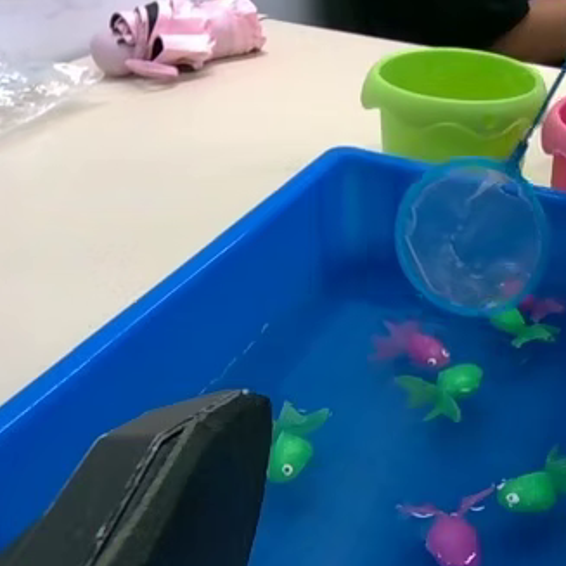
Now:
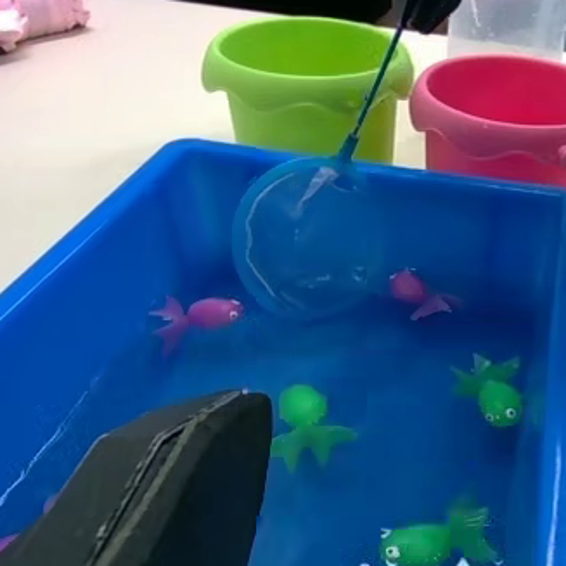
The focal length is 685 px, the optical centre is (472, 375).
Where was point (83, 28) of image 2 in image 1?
[259, 52]
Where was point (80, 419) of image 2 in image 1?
[232, 373]
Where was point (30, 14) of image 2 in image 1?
[218, 38]
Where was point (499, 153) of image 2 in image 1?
out of view
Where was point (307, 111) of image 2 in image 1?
[449, 130]
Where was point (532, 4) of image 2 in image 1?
out of view
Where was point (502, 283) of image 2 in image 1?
out of view
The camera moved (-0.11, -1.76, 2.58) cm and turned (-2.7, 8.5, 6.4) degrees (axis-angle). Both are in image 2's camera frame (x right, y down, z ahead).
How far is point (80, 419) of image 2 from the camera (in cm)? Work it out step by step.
Match in image 1: (232, 373)
Lens distortion: small
Corrected for the turn = (232, 373) rotated by (2.7, -8.5, -6.4) degrees = (110, 374)
Disparity in y = 374 - 419 = -45 px
Pixels from centre = 374 - 375 = -1 px
Depth = (focal length * move down - pixels from centre * move ahead) / disparity = (685 * (-1.76) - (-1) * 2.58) / (-45) = (-1205.6 - (-2.58)) / (-45) = -1203.02 / (-45) = 26.7 cm
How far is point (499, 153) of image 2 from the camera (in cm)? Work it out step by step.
Match in image 1: out of view, so can't triangulate
Depth by eye: about 35.9 cm
